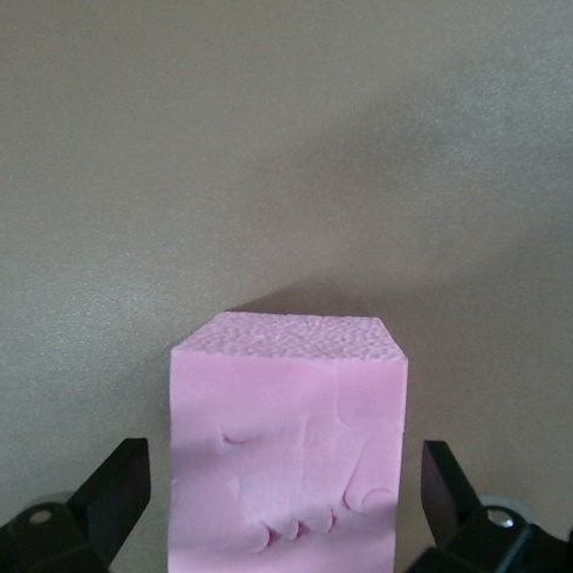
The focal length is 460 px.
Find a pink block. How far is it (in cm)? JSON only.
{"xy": [288, 405], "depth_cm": 11.7}
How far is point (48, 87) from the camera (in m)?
0.17
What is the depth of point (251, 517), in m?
0.12
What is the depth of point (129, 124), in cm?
16.7
